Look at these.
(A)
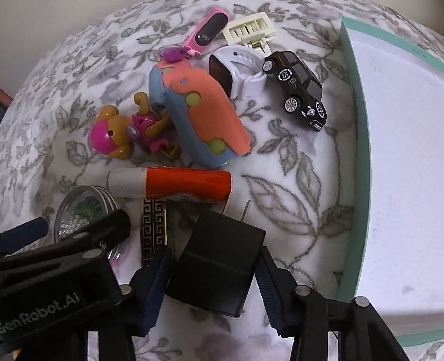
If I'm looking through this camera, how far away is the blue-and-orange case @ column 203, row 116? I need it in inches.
5 in

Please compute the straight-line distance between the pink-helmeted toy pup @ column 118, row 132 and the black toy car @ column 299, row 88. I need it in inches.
5 in

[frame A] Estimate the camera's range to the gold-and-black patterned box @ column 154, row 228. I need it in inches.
5 in

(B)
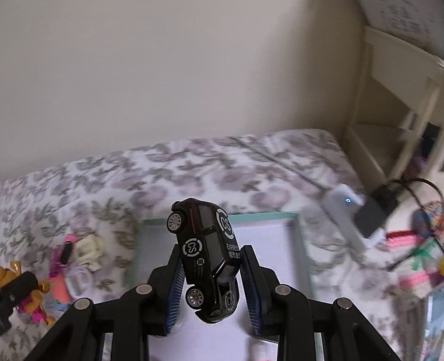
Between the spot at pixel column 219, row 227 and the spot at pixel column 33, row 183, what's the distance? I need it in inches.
25 in

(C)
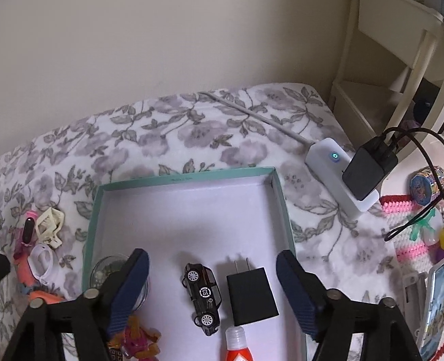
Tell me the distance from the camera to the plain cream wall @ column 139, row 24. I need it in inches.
11 in

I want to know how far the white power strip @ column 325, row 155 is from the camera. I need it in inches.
10 in

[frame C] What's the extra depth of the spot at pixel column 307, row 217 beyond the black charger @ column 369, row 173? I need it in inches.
2 in

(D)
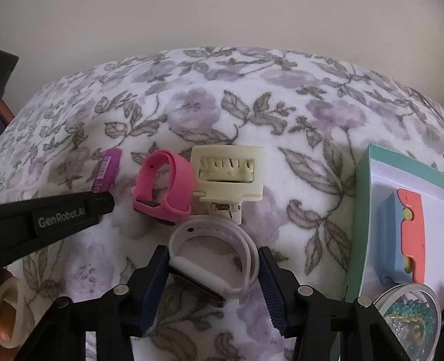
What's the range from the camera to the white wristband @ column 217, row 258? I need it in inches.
5 in

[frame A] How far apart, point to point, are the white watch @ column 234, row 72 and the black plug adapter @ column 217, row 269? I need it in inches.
5 in

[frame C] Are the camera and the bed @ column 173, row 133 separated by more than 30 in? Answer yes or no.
No

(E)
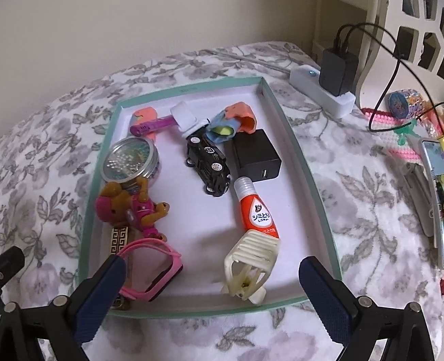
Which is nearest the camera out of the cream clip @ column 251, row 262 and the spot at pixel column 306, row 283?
The spot at pixel column 306, row 283

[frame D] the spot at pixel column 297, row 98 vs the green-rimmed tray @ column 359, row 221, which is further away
The spot at pixel column 297, row 98

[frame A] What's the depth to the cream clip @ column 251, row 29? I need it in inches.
7 in

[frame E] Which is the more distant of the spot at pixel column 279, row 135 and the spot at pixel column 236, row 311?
The spot at pixel column 279, row 135

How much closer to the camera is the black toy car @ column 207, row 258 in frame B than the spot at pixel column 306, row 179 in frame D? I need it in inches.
2 in

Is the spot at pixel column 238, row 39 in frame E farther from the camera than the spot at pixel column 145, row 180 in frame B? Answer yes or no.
Yes

